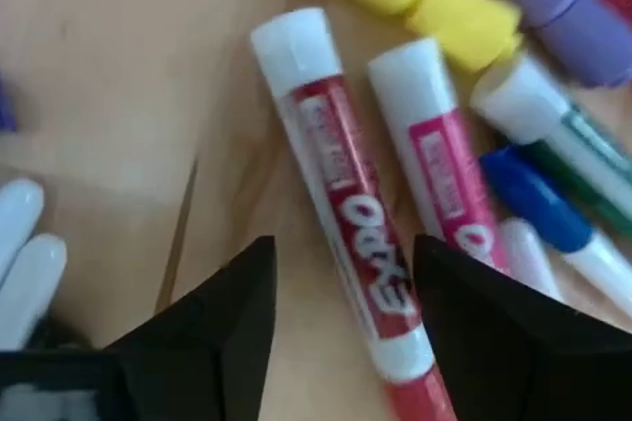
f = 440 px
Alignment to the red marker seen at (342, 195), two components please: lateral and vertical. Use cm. left 0.3 / up 1.8
